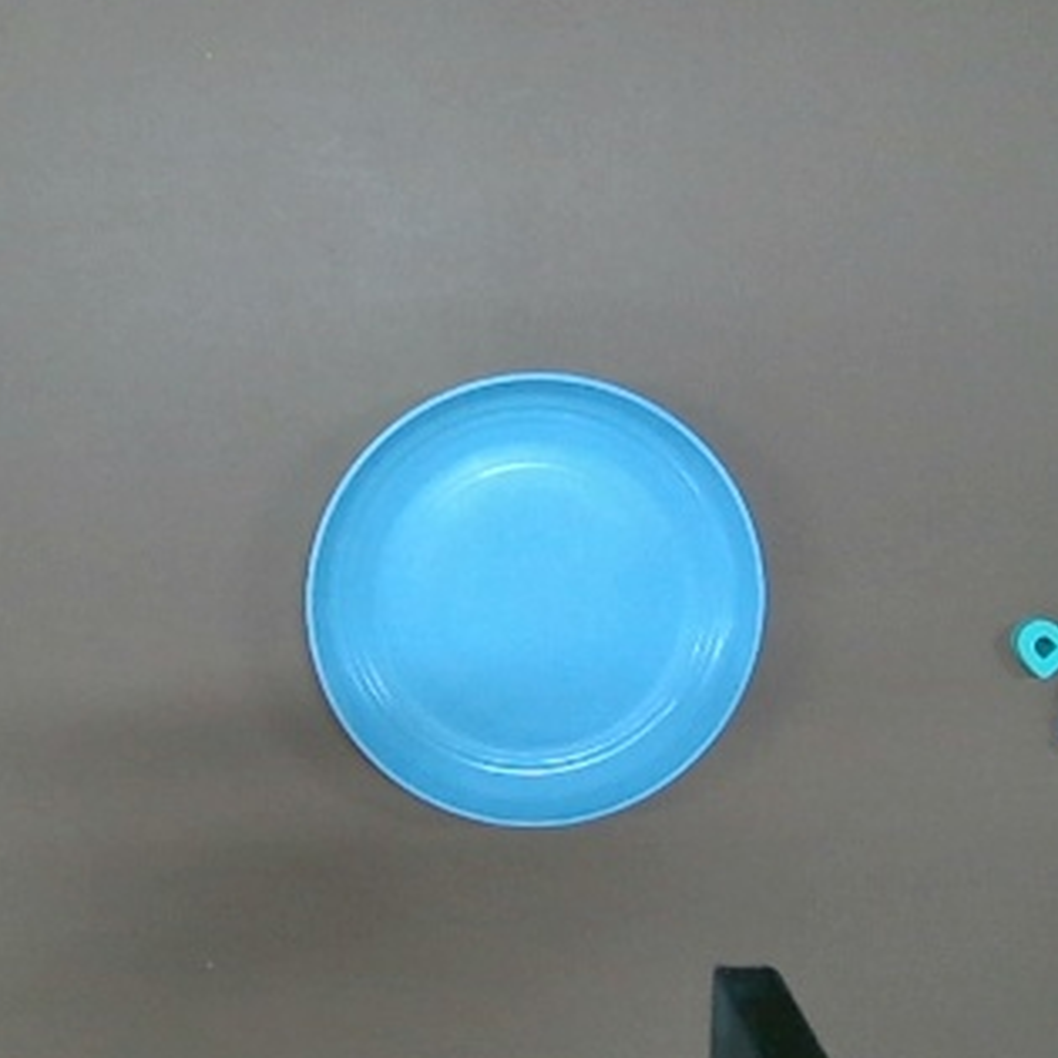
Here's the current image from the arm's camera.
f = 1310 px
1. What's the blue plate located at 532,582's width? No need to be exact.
The blue plate located at 532,582: about 20 centimeters.
